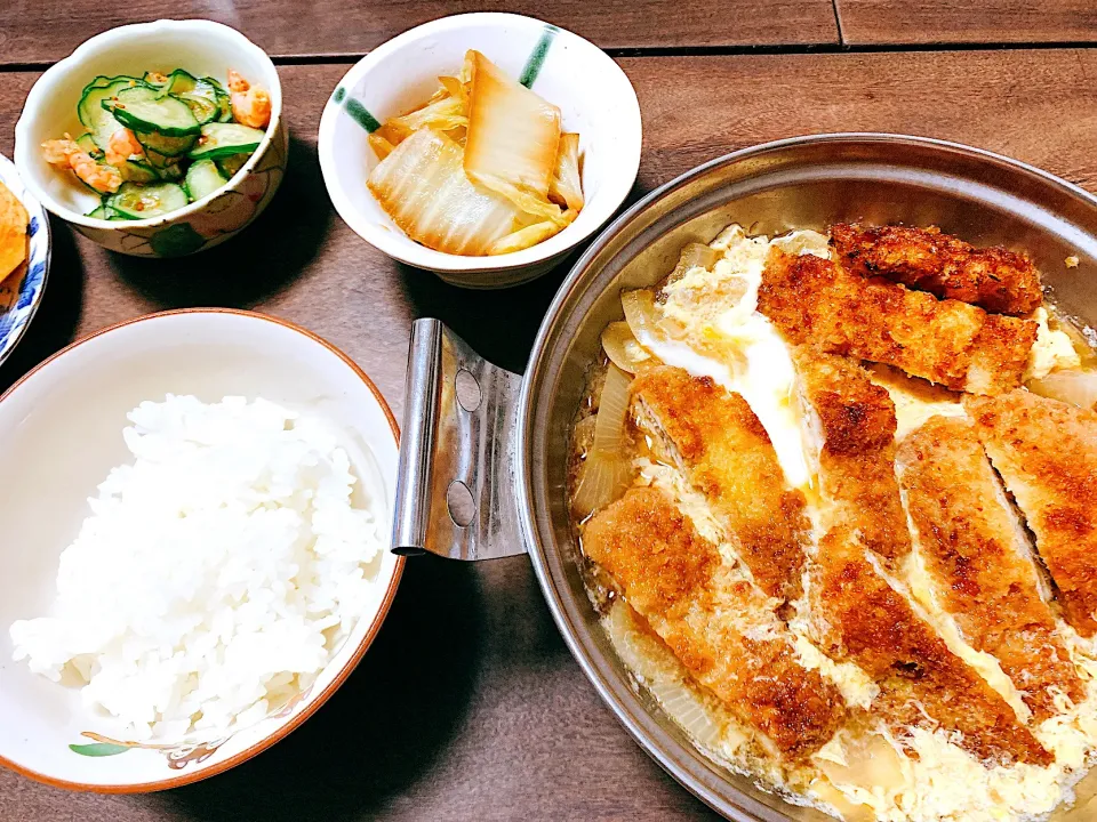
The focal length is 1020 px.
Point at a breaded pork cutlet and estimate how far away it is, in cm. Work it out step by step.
Position in the image: (863, 578)
Opposite edges: (801, 348), (983, 756)
Size in the image = √((983 − 801)² + (756 − 348)²) = 447 px
Real size ≈ 12.3 cm
Distance from the camera = focal length × real size / size in the image = 1020 × 12.3 / 447 = 28.1 cm
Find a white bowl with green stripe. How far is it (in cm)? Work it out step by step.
Position in the image: (520, 58)
Opposite edges: (319, 147), (639, 115)
Size in the image = √((639 − 319)² + (147 − 115)²) = 322 px
Real size ≈ 10.2 cm
Distance from the camera = focal length × real size / size in the image = 1020 × 10.2 / 322 = 32.3 cm
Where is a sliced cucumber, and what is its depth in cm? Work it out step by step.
Position in the image: (152, 112)
Opposite edges: (104, 99), (199, 126)
Size in the image = √((199 − 104)² + (126 − 99)²) = 99 px
Real size ≈ 3.3 cm
Distance from the camera = focal length × real size / size in the image = 1020 × 3.3 / 99 = 34.0 cm
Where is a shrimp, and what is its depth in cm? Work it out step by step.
Position in the image: (82, 164)
Opposite edges: (42, 143), (118, 186)
Size in the image = √((118 − 42)² + (186 − 143)²) = 87 px
Real size ≈ 2.9 cm
Distance from the camera = focal length × real size / size in the image = 1020 × 2.9 / 87 = 34.0 cm
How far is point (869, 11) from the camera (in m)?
0.39
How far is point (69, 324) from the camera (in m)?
0.36
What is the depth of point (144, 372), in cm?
33.0
